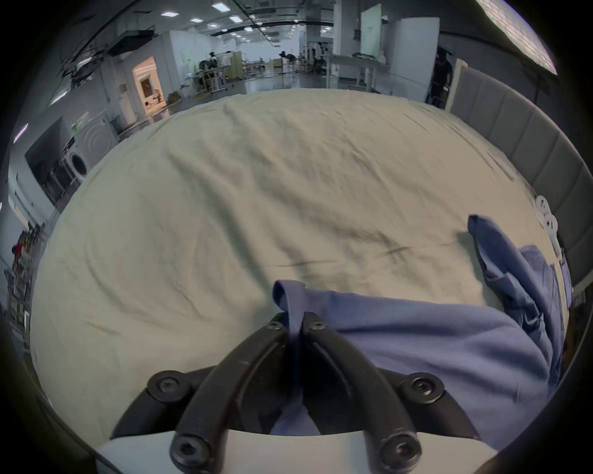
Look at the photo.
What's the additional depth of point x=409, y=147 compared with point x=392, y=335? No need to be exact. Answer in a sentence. Point x=409, y=147 is farther by 6in.
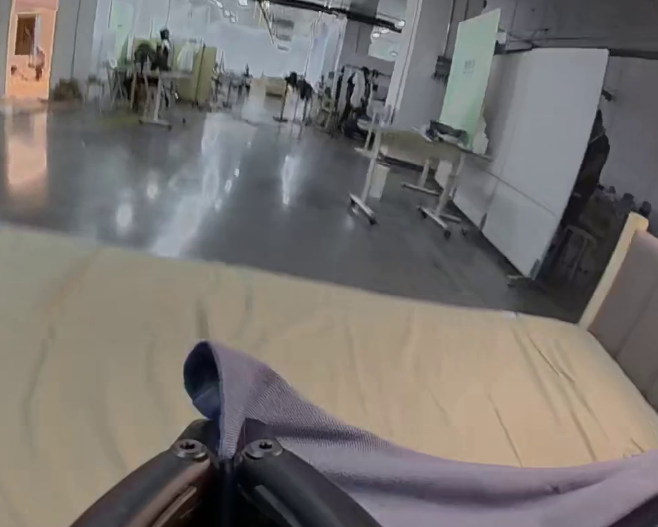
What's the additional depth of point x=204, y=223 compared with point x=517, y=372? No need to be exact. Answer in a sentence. Point x=204, y=223 is farther by 58in.
